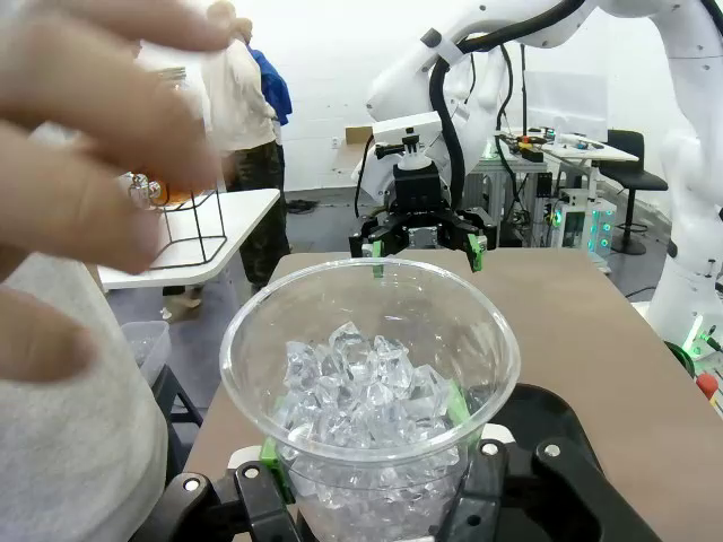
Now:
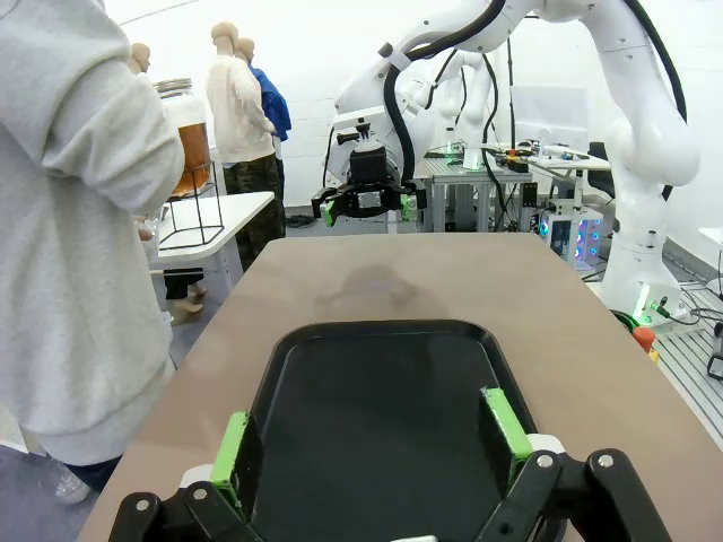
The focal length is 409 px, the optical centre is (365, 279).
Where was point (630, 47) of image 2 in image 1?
[708, 57]
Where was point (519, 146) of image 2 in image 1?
[530, 132]
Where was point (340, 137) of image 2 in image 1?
[380, 149]
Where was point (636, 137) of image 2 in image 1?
[707, 156]
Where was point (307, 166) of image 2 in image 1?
[308, 149]
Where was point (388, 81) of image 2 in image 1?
[435, 78]
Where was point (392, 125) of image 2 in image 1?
[440, 133]
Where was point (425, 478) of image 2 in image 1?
out of view
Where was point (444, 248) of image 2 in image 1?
[488, 272]
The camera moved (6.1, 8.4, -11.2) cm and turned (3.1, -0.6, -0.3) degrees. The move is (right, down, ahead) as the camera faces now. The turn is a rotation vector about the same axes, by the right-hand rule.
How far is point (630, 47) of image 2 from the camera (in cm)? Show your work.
Same point in image 1: (708, 57)
Lens distortion: too large to triangulate
Depth: about 46.8 cm
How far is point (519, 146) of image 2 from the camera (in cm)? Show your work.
Same point in image 1: (530, 132)
Lens distortion: too large to triangulate
Depth: about 236.5 cm
